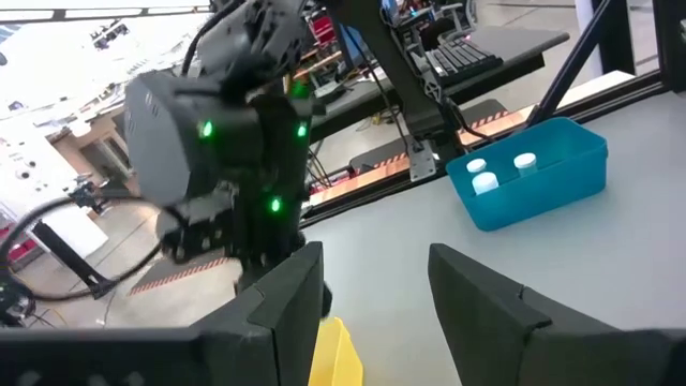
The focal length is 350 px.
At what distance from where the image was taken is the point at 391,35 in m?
0.50

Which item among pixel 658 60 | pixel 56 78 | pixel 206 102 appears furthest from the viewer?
pixel 56 78

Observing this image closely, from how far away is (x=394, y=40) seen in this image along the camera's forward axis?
510 millimetres

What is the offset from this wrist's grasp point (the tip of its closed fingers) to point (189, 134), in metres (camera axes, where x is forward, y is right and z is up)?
(0.084, -0.098, 0.054)

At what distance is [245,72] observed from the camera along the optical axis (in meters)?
0.24

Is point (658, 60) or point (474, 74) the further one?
point (474, 74)

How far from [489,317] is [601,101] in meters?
0.73

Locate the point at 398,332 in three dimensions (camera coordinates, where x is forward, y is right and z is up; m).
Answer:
(0.431, 0.065, -0.170)

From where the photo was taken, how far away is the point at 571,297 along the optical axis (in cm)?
35.8

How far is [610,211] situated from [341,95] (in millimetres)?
809

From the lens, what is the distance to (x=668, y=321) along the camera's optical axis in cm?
30.0

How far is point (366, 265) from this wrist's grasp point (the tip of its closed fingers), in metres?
0.47

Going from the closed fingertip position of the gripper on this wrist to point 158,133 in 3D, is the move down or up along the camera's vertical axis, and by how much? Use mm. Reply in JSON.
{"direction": "up", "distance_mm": 55}

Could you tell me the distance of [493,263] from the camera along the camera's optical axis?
1.463 feet

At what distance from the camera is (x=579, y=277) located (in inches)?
14.65

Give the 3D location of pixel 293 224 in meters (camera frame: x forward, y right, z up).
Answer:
(0.275, -0.042, -0.022)

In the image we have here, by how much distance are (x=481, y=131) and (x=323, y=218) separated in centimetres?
39.5

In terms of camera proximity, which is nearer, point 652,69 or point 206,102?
point 206,102

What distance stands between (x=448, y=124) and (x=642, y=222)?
12.53 inches

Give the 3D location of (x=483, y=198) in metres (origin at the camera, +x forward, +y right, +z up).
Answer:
(0.468, 0.186, -0.003)

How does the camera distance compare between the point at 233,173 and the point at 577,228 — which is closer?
the point at 233,173

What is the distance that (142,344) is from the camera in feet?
0.12

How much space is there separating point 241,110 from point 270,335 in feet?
0.65

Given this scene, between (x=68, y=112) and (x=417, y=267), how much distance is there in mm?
4862

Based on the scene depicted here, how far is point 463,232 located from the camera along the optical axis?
52.2cm

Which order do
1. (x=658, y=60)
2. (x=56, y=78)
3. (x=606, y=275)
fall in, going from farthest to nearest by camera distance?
(x=56, y=78) → (x=658, y=60) → (x=606, y=275)

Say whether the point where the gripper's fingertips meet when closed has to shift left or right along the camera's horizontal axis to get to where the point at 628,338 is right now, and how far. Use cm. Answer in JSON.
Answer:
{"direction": "right", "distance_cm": 2.3}
